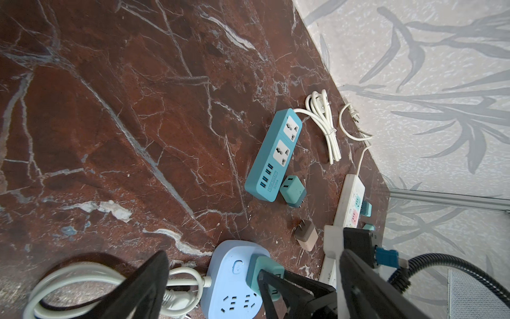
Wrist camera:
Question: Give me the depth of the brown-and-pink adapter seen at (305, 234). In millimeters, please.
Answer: Depth: 363 mm.

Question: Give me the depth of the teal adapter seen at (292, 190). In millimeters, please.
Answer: Depth: 339 mm.

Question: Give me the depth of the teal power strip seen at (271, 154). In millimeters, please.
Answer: Depth: 298 mm.

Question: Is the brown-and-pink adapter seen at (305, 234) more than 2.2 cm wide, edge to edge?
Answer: yes

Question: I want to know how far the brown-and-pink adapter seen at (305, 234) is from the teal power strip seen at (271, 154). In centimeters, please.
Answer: Just about 18.0 cm.

